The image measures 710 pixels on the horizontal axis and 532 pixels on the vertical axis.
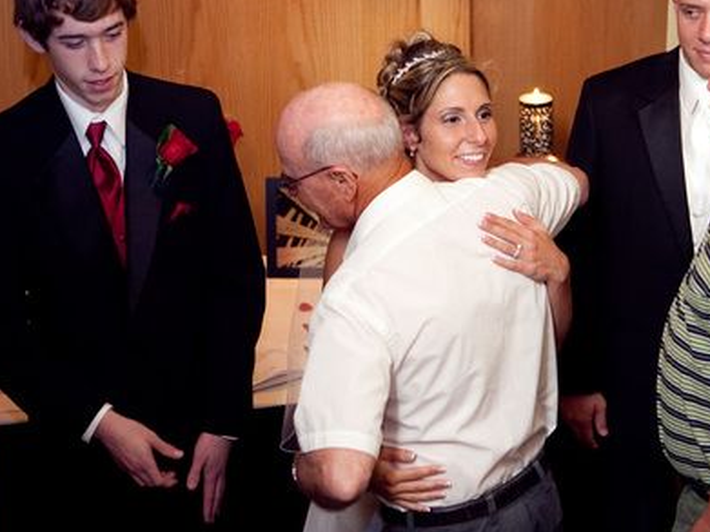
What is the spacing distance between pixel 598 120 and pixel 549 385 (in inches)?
25.7

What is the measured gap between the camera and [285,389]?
9.25ft

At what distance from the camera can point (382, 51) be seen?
10.8 feet

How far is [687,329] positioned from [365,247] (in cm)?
56

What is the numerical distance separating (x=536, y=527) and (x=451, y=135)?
2.36ft

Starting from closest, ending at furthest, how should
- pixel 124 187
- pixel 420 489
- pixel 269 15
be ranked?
pixel 420 489
pixel 124 187
pixel 269 15

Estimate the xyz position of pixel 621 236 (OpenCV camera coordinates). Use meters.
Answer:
(0.56, -0.06, 2.48)

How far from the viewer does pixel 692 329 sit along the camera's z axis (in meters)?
1.94

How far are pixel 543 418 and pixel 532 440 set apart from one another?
0.21ft

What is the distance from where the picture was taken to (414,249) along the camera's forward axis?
1.85m

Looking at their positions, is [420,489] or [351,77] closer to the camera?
[420,489]

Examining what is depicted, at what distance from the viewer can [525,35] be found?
3552mm

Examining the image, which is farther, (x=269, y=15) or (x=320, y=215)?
(x=269, y=15)

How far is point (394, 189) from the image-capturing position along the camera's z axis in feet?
6.24

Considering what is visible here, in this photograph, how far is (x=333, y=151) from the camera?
190 centimetres

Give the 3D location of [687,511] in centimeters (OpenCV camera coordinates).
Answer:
(58, 43, 207)

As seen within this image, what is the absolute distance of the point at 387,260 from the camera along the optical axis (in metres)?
1.83

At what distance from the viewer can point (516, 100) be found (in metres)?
3.64

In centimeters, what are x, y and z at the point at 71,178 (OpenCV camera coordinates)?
(-56, -17, 232)

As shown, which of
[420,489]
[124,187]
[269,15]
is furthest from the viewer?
[269,15]

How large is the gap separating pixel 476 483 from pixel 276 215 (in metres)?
1.53

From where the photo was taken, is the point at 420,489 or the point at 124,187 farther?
the point at 124,187

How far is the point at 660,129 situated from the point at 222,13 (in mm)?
1326
